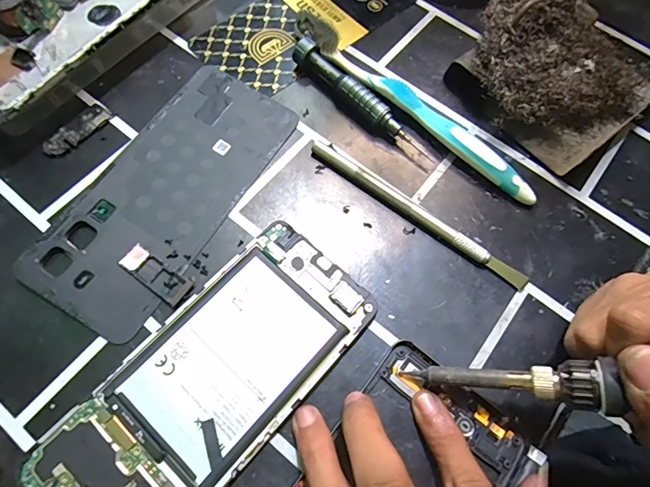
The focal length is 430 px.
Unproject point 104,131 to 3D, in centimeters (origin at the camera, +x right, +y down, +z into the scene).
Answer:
(-13.2, -6.7, 25.4)

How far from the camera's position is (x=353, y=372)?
0.214m

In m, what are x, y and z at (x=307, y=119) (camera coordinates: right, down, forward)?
(-0.011, -0.077, 0.266)

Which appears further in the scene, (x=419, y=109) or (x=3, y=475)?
(x=419, y=109)

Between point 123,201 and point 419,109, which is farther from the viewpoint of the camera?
point 419,109

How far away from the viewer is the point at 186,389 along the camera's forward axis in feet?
0.649

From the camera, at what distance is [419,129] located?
266 millimetres

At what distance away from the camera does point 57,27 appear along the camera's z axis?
0.246 meters

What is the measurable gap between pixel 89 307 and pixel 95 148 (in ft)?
0.315

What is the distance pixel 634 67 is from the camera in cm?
27.5

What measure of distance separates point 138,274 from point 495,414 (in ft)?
0.623

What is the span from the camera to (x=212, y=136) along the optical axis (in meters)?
0.255

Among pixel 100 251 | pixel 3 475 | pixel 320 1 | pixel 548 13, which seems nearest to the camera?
pixel 3 475

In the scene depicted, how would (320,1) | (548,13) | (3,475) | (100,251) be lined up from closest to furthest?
(3,475)
(100,251)
(548,13)
(320,1)

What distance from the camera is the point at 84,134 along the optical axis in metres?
0.250

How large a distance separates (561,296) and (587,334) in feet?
0.159

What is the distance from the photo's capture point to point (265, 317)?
213mm

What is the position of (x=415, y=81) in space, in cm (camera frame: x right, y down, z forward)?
(6.0, -10.7, 28.3)

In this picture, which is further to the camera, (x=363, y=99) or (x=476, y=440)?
(x=363, y=99)

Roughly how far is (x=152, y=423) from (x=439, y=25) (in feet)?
1.001

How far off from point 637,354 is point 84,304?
0.788 ft

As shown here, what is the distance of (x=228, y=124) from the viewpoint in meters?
0.259

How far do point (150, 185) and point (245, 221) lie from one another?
0.190 ft
